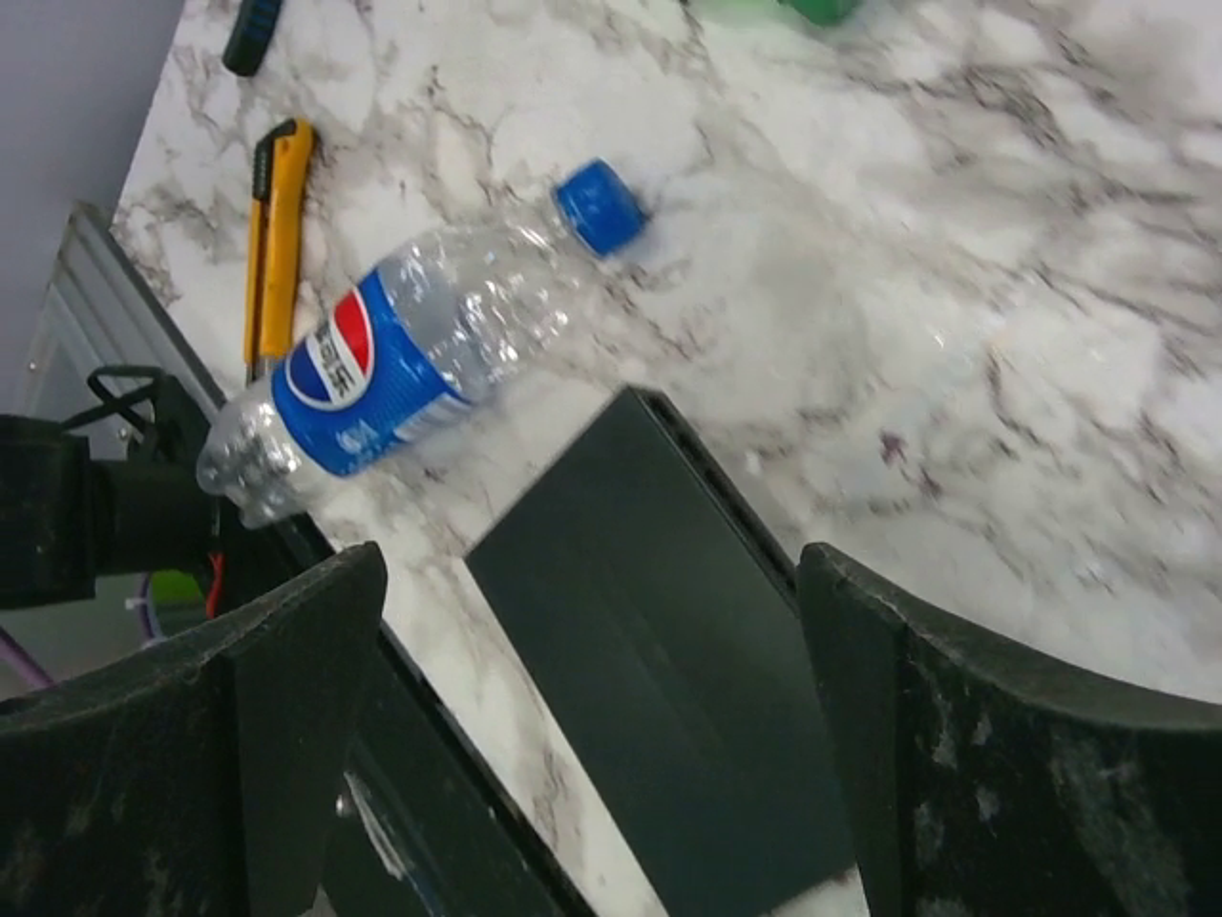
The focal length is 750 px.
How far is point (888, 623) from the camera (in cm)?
9.9
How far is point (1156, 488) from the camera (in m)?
0.191
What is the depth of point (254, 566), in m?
0.406
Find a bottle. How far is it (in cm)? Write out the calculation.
Pixel: (447, 316)
Endpoints: (361, 279), (478, 404)
Size in the image = √((478 - 361)² + (404 - 279)²) = 171 px
Physical size ≈ 6.6 cm
Distance from the camera = focal length · physical size / size in the image = 750 · 6.6 / 171 = 28.9 cm
